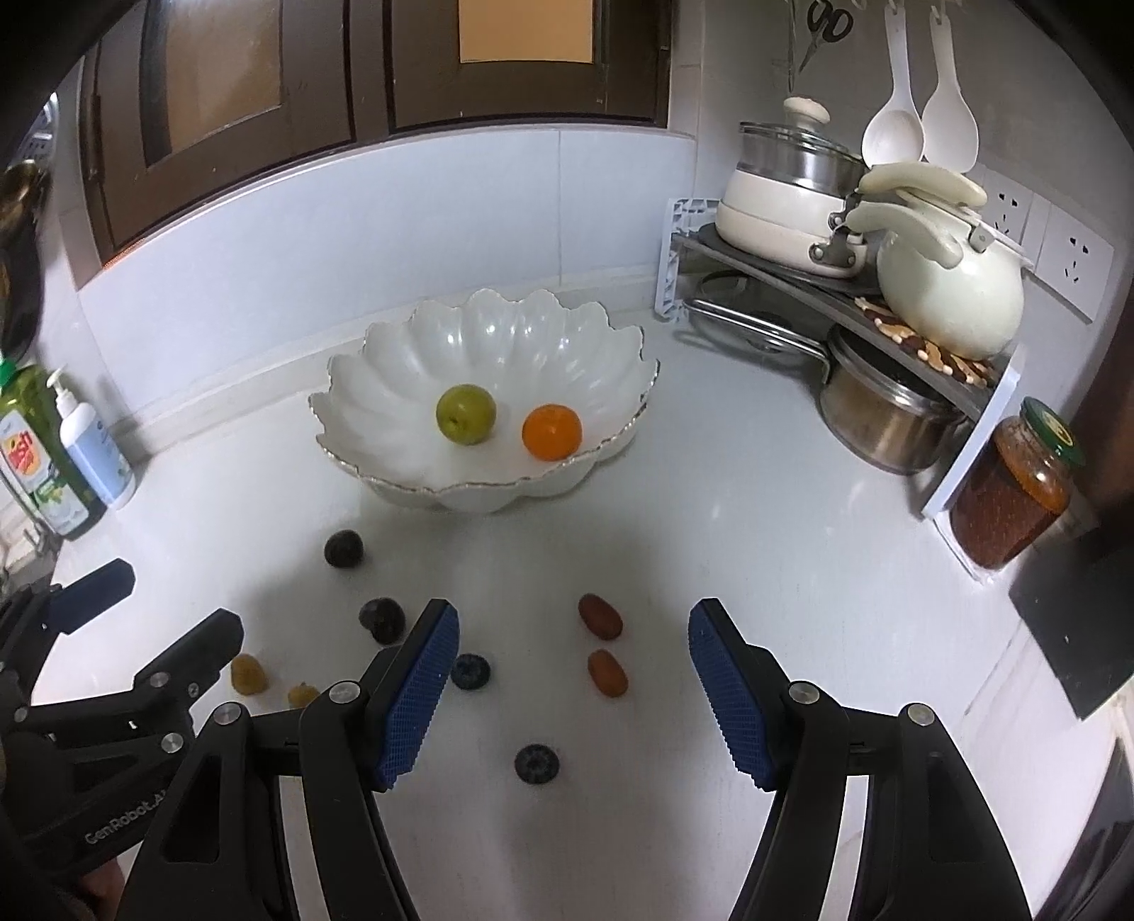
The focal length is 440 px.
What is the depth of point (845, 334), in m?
0.339
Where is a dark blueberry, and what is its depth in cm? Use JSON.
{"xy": [537, 766], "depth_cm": 18.5}
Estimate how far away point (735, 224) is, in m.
0.366
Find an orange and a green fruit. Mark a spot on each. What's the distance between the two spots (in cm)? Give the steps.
Orange: pixel (553, 430), depth: about 32.0 cm
Green fruit: pixel (466, 407), depth: about 32.3 cm
Offset across the image: about 6.9 cm
Depth offset = 32.3 - 32.0 = 0.3 cm
Distance = sqrt(offset across the image^2 + depth offset^2) = sqrt(6.9^2 + 0.3^2) = 6.9 cm
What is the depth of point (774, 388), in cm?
43.8
